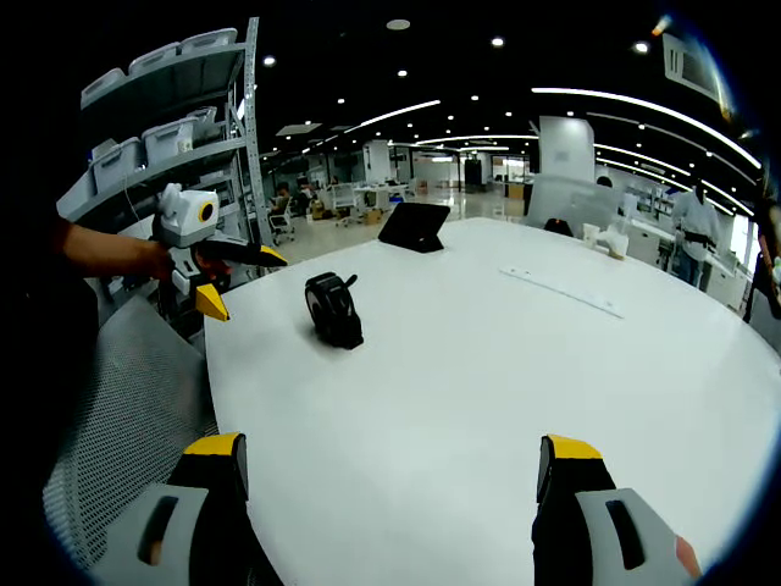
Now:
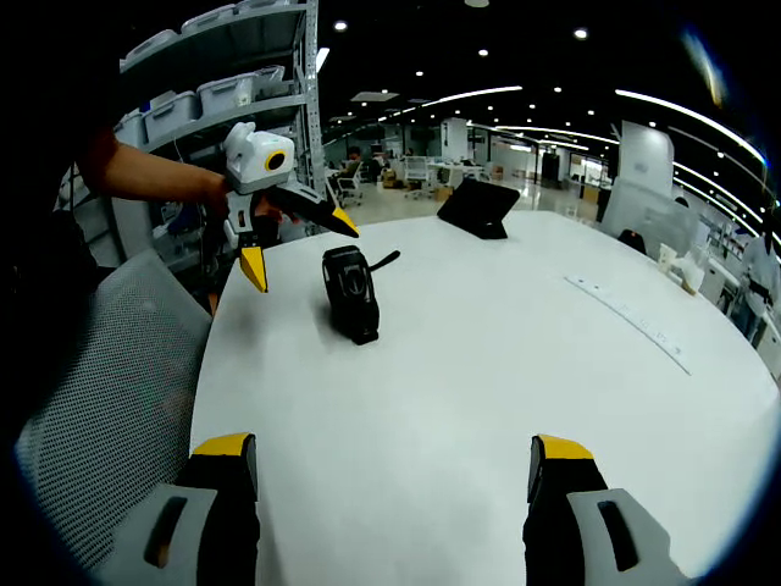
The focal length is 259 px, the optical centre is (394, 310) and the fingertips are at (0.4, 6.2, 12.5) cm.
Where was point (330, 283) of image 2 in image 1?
[317, 305]
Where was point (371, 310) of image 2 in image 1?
[354, 321]
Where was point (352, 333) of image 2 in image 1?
[342, 342]
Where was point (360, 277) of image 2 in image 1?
[344, 295]
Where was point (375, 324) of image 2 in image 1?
[359, 331]
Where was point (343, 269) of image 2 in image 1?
[329, 291]
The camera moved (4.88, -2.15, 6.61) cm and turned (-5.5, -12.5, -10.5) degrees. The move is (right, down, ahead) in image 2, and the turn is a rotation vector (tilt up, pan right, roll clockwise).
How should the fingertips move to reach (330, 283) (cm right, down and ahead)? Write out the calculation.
Match in image 1: (317, 305)
Lens distortion: small
Without the rotation = (317, 305) rotated by (5.5, 12.5, 10.5) degrees = (379, 272)
Disparity in x = 379 - 330 = 49 px
Pixels from centre = 379 - 394 = -15 px
Depth = (focal length * move right - pixels from centre * move ahead) / disparity = (259 * 4.88 - (-15) * 6.61) / 49 = (1263.92 - (-99.15)) / 49 = 1363.07 / 49 = 27.8 cm
Right of the camera ≈ -7.1 cm
Down from the camera ≈ -3.0 cm
From the fingertips = (right, down, depth) - fingertips = (-7.1, -3.0, 27.8) - (0.4, 6.2, 12.5) = (-7.5, -9.2, 15.3) cm
Between the fingers? no
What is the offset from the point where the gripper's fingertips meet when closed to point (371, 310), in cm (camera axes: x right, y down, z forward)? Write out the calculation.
Match in image 1: (354, 321)
Lens distortion: small
Without the rotation = (354, 321) rotated by (5.5, 12.5, 10.5) degrees = (412, 294)
Disparity in x = 412 - 371 = 41 px
Pixels from centre = 412 - 394 = 18 px
Depth = (focal length * move right - pixels from centre * move ahead) / disparity = (259 * 4.88 - 18 * 6.61) / 41 = (1263.92 - 118.98) / 41 = 1144.94 / 41 = 27.9 cm
Right of the camera = (x - centre x) * depth / focal length = (371 - 394) * 27.9 / 259 = -2.5 cm
Down from the camera = (y - centre y) * depth / focal length = (310 - 310) * 27.9 / 259 = 0.0 cm
From the fingertips = (right, down, depth) - fingertips = (-2.5, 0.0, 27.9) - (0.4, 6.2, 12.5) = (-2.9, -6.2, 15.4) cm
Between the fingers? no
